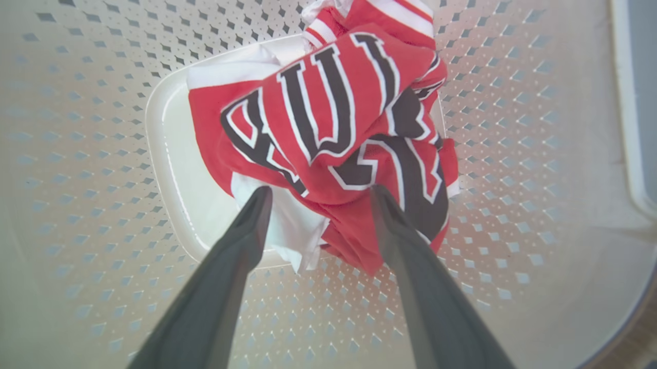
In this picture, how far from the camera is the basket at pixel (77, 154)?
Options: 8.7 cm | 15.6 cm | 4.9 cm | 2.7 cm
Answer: 15.6 cm
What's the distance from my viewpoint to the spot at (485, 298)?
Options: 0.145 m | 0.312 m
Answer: 0.145 m
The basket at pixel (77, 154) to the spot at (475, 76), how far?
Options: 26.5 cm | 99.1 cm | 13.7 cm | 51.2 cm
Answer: 26.5 cm
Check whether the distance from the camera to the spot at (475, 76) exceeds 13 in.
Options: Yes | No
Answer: No
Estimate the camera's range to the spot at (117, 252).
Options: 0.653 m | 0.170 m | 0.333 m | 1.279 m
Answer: 0.170 m
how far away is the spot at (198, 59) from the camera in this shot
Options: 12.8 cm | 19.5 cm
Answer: 19.5 cm
